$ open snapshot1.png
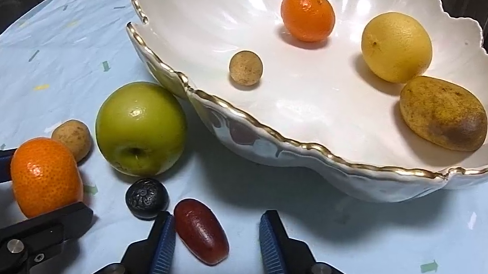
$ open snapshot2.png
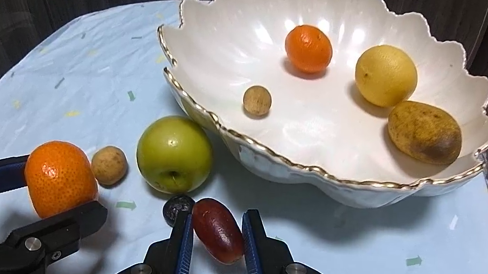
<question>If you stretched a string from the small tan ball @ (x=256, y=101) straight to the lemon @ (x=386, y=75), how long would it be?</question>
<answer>Close to 0.107 meters.</answer>
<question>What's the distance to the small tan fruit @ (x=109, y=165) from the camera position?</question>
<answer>Maybe 0.175 meters.</answer>
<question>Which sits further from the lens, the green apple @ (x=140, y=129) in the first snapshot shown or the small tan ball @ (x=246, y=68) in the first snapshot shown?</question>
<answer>The small tan ball is the more distant one.</answer>
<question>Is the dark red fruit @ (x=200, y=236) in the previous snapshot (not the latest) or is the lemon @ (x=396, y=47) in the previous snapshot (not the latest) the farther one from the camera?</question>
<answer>The lemon, I'd say.</answer>
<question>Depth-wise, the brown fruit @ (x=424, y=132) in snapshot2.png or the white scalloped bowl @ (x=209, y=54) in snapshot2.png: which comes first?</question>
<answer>the brown fruit</answer>
